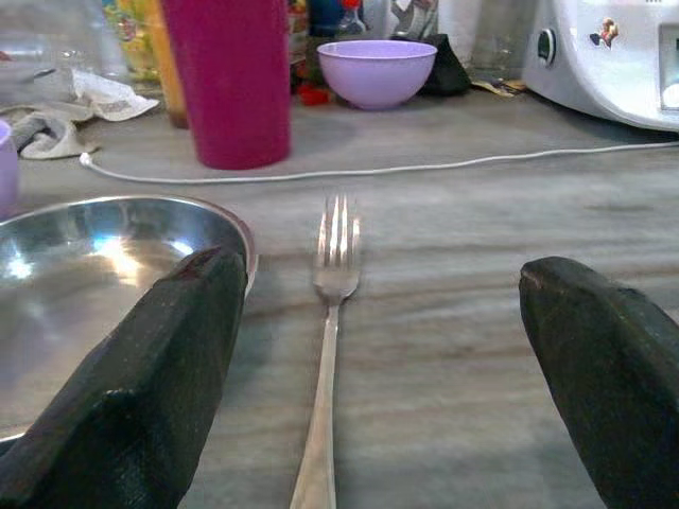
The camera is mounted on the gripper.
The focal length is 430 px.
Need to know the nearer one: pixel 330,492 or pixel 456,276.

pixel 330,492

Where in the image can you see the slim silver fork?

332,277

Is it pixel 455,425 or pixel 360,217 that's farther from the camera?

pixel 360,217

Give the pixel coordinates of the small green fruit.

Not in view

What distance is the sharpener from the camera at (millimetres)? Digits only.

Can't see any sharpener

